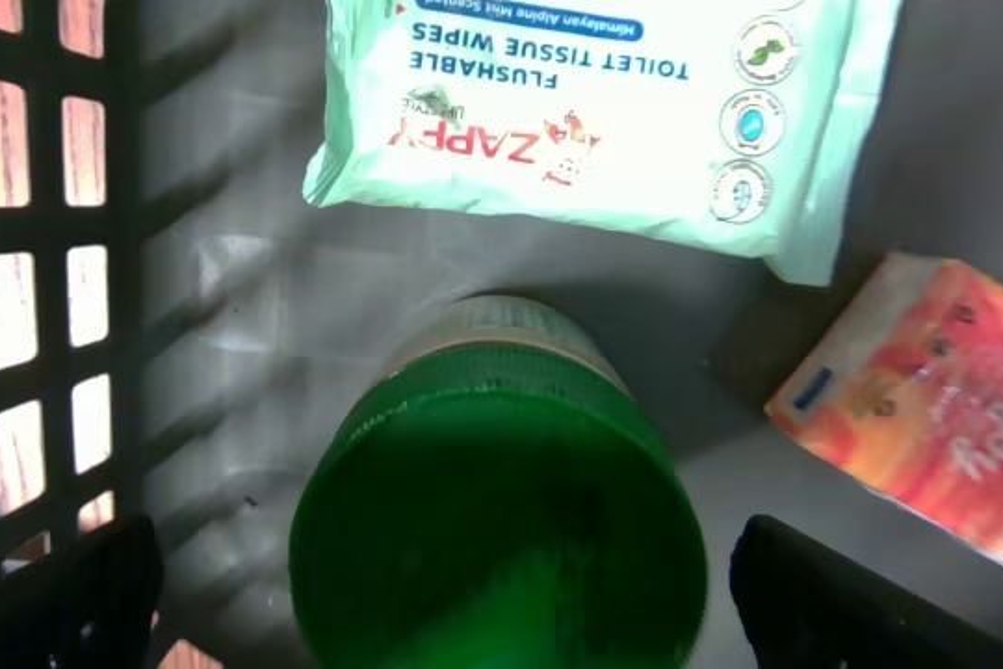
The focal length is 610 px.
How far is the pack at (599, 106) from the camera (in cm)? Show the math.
Physical size ≈ 12.5 cm
Edge pixels: (327, 69), (861, 143)
Size in pixels = √((861 - 327)² + (143 - 69)²) = 539 px
Distance from the camera = focal length · physical size / size in pixels = 610 · 12.5 / 539 = 14.1 cm
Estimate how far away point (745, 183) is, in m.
0.14
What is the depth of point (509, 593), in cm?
9.3
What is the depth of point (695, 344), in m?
0.17
